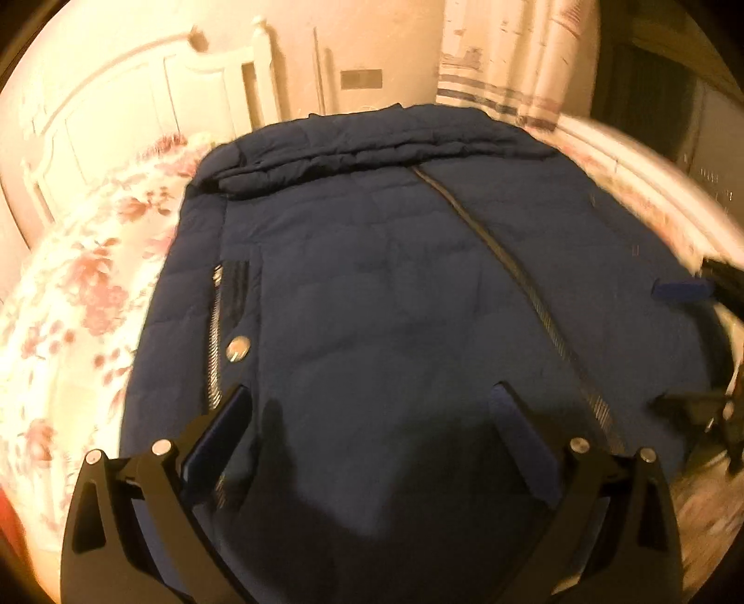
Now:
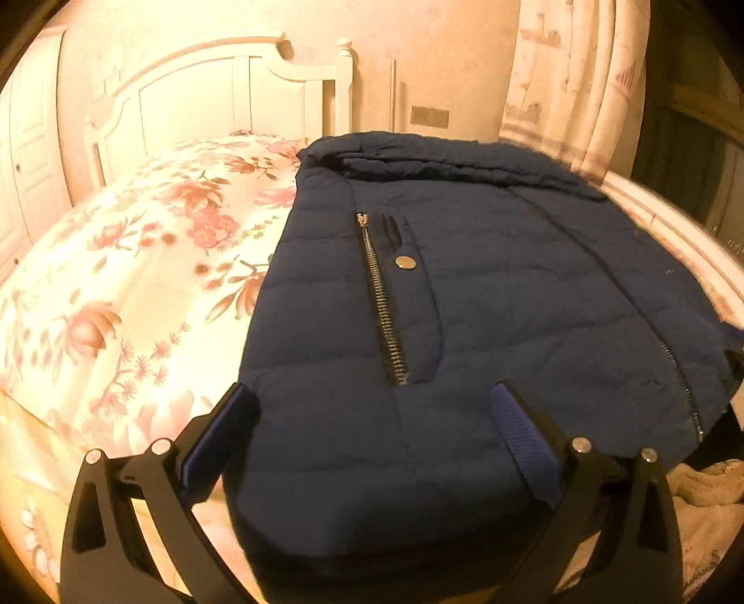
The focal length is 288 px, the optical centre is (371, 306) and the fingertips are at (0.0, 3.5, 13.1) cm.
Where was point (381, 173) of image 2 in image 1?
[259, 188]
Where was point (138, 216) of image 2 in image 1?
[45, 317]
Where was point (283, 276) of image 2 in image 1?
[139, 380]
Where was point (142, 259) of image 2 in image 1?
[54, 368]
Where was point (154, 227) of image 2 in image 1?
[57, 327]
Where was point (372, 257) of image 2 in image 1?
[214, 338]
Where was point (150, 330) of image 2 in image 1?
[75, 435]
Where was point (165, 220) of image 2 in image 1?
[64, 315]
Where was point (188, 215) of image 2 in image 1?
[82, 301]
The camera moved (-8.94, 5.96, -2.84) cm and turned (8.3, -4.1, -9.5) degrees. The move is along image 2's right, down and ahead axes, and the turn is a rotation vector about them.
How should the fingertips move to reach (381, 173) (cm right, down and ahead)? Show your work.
Match in image 1: (259, 188)
Lens distortion: too large to triangulate
Depth ~ 31.5 cm
Right of the camera ~ 1.1 cm
Down from the camera ~ -15.7 cm
Offset = (right, down, depth) - fingertips = (1.1, -15.7, 31.5) - (0.0, 3.5, 13.1) = (1.1, -19.2, 18.4) cm
If I closed now, would that point be between the fingertips? no
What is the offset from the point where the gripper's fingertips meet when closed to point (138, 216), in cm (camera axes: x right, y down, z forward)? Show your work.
Match in image 1: (45, 317)
Lens distortion: noticeable, but triangulation still works here
With the camera's turn undone = (45, 317) rotated by (-8.3, 4.1, 9.5) degrees = (87, 308)
Parallax in y = 308 - 216 = 92 px
Pixels from centre = 308 - 306 = 2 px
Depth = (focal length * move down - pixels from centre * move ahead) / parallax = (288 * 5.96 - 2 * (-2.84)) / 92 = (1716.48 - (-5.68)) / 92 = 1722.16 / 92 = 18.7 cm
Right of the camera ~ -21.1 cm
Down from the camera ~ -8.2 cm
Offset = (right, down, depth) - fingertips = (-21.1, -8.2, 18.7) - (0.0, 3.5, 13.1) = (-21.1, -11.7, 5.6) cm
If I closed now, would that point be between the fingertips? no
